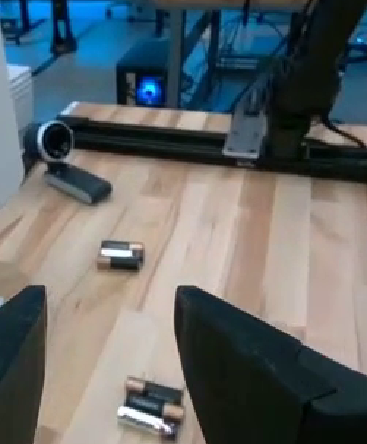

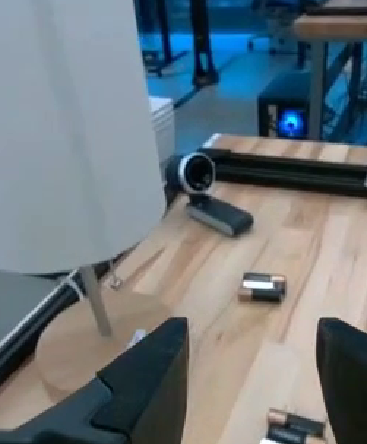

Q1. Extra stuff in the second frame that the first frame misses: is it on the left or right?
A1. left

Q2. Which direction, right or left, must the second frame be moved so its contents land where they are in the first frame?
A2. left

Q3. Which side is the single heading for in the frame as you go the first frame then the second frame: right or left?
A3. right

